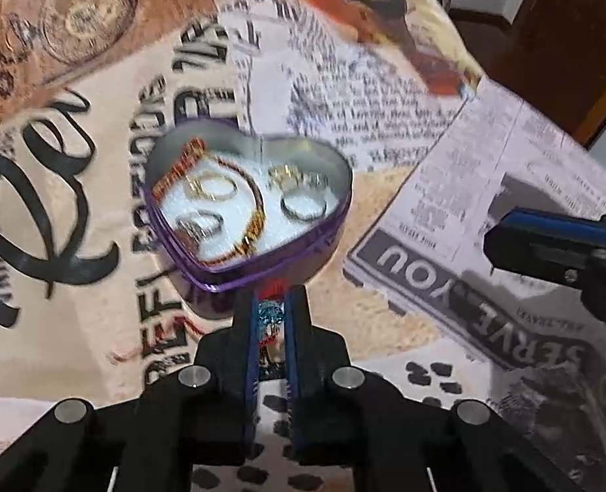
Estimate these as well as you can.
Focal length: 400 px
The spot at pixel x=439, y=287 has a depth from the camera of 20 centimetres.
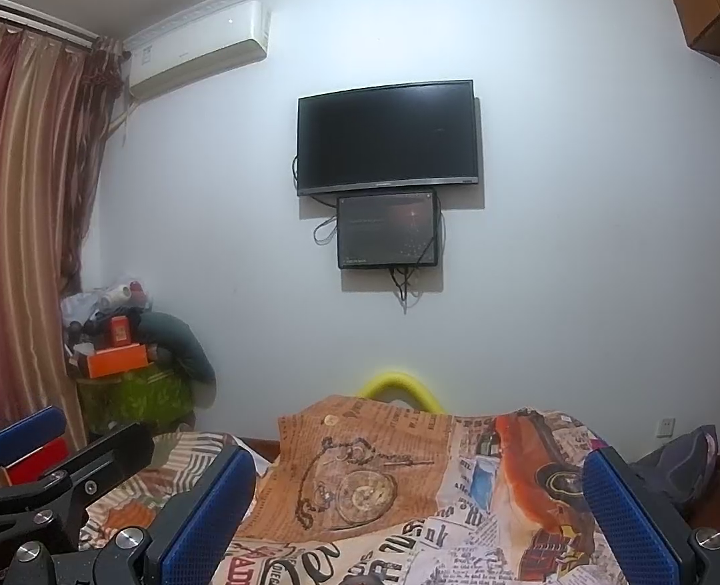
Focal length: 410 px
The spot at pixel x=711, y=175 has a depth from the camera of 125 centimetres.
